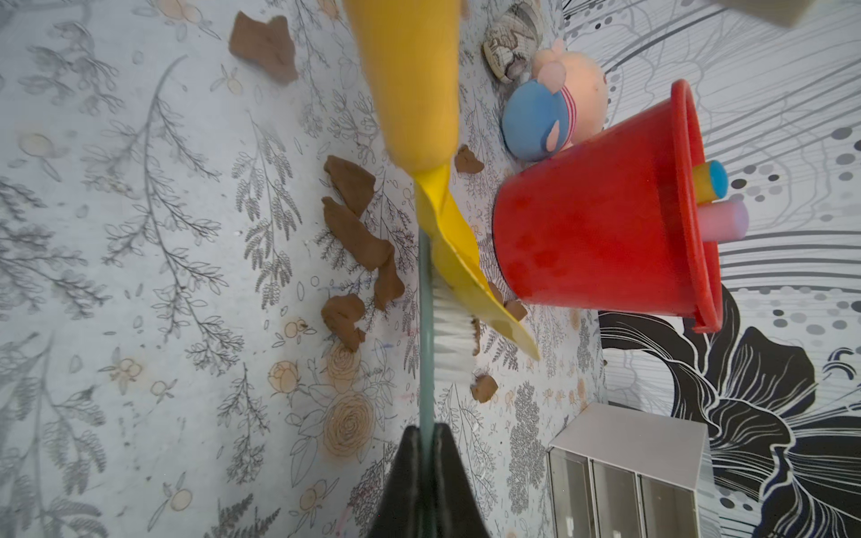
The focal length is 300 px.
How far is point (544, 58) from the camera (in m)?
0.346
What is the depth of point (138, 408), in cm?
13.9
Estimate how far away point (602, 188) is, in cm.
25.4
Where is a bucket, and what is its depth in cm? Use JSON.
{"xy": [596, 227], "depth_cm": 25.9}
